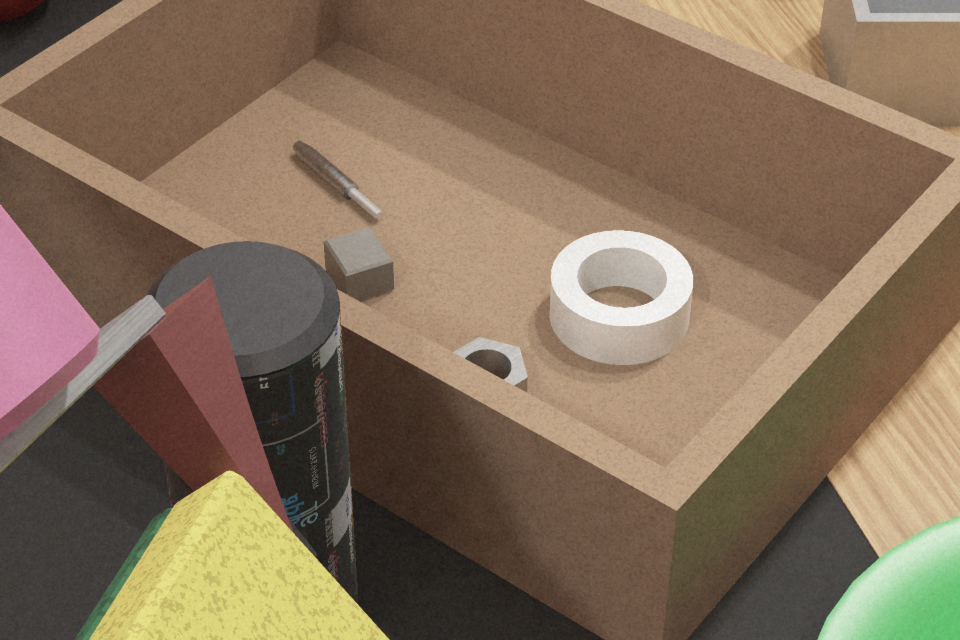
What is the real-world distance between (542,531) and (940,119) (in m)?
0.297

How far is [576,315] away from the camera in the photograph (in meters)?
0.679

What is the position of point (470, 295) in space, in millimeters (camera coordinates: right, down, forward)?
(-3, -9, 713)

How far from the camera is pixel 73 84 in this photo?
70.3 cm

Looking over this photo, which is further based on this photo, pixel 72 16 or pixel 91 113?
pixel 72 16

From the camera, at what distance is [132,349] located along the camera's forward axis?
1.343 feet

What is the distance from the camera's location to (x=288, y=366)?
1.665ft

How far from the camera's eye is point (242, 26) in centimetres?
76.9

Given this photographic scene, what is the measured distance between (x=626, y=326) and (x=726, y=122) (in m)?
0.093

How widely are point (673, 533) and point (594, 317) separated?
0.142 m

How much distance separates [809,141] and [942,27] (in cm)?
10.3

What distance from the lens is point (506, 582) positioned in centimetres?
62.1

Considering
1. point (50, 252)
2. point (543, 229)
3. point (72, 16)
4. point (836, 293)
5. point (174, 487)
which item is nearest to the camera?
point (174, 487)

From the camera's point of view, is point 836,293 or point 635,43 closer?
point 836,293

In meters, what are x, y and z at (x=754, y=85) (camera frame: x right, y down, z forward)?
(0.098, -0.084, 0.695)

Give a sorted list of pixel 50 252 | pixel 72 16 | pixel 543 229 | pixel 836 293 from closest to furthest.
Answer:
1. pixel 836 293
2. pixel 50 252
3. pixel 543 229
4. pixel 72 16

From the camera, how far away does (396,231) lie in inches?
29.07

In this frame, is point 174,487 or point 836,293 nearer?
point 174,487

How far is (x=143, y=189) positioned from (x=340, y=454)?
5.63 inches

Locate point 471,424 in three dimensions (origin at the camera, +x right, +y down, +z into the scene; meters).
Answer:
(-0.003, 0.031, 0.583)

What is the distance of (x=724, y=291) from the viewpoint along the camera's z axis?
0.715 m

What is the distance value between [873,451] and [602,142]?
17.4 cm

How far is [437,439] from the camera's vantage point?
59.9 centimetres
